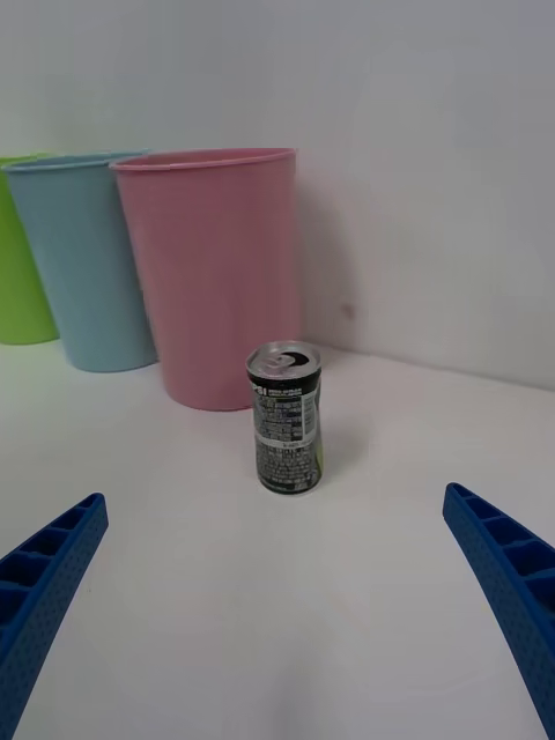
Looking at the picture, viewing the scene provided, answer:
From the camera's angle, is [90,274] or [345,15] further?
[90,274]

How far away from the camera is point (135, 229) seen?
0.383 m

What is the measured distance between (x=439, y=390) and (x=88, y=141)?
54.2 centimetres

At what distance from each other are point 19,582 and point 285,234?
1.144 ft

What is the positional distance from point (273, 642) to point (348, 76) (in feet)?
1.485

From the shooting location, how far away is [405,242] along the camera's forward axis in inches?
17.90

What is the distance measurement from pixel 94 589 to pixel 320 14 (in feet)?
1.610

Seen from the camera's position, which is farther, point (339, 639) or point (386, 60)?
point (386, 60)

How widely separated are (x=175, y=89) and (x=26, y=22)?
0.239 m

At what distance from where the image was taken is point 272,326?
1.391 feet

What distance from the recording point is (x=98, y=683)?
22.8 cm

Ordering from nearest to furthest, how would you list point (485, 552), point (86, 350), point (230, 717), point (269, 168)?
point (485, 552) < point (230, 717) < point (269, 168) < point (86, 350)

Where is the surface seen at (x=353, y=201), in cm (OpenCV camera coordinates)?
(8.2, -17.5, 46.2)

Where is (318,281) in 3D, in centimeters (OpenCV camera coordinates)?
(5.3, -10.6, 52.7)

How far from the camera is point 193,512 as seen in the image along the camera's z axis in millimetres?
328

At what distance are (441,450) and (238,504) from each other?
0.171 m

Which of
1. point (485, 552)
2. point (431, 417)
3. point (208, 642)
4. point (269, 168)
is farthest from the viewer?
point (431, 417)

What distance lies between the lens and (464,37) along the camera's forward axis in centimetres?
35.7

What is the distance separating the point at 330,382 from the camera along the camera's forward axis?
48.1 centimetres

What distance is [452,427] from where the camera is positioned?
0.400m

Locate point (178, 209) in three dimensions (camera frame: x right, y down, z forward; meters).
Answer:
(-0.073, -0.127, 0.351)

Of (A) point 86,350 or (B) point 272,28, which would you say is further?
(A) point 86,350

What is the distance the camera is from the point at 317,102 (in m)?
0.433
